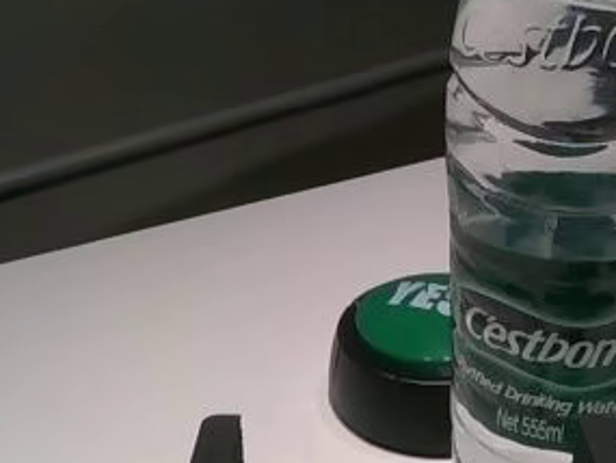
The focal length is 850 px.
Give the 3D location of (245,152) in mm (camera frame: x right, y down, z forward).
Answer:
(-72, -93, 997)

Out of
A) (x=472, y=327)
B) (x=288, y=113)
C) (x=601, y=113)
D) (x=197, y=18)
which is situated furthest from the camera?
(x=197, y=18)

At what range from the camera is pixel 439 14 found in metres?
1.064

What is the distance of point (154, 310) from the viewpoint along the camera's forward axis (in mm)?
418

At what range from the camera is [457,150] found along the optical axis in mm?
202

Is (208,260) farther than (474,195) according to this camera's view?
Yes

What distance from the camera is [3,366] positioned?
0.386 m

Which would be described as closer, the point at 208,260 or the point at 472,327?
the point at 472,327

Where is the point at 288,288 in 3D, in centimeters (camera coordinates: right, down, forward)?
(-0.9, 2.8, 42.6)

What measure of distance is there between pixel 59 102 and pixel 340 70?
33.5 cm

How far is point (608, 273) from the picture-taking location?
0.624ft

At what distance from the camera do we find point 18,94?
84.5 centimetres

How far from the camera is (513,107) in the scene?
7.28 inches

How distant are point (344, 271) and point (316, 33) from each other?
60.6 centimetres

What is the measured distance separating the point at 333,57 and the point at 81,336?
2.207ft

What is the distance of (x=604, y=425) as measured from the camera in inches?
6.36

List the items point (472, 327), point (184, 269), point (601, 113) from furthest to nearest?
point (184, 269) → point (472, 327) → point (601, 113)

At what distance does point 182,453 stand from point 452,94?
186 millimetres

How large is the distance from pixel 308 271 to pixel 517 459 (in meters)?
0.228

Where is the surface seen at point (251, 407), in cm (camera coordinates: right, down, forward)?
(-2.2, 7.0, 34.3)

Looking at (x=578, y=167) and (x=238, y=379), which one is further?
(x=238, y=379)

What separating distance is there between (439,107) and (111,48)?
1.456 ft

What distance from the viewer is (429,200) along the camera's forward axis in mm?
505
